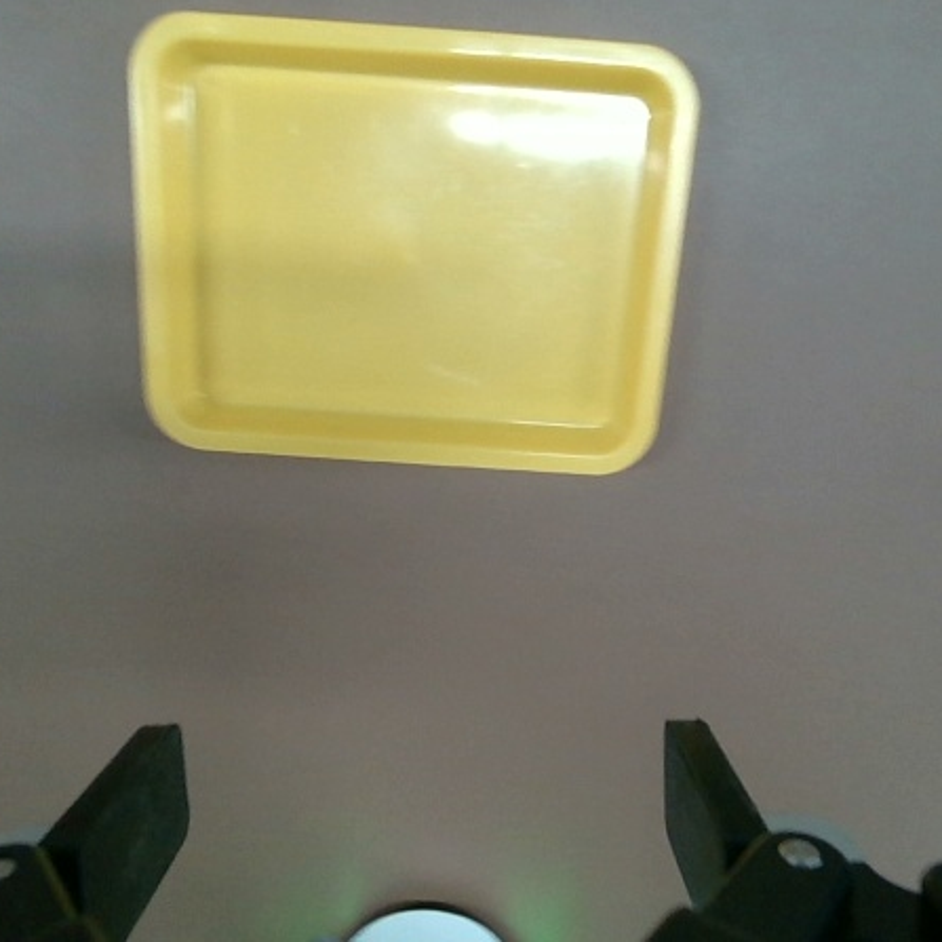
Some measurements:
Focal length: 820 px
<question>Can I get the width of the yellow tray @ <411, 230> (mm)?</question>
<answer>332mm</answer>
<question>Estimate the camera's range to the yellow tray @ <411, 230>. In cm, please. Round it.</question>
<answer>53cm</answer>
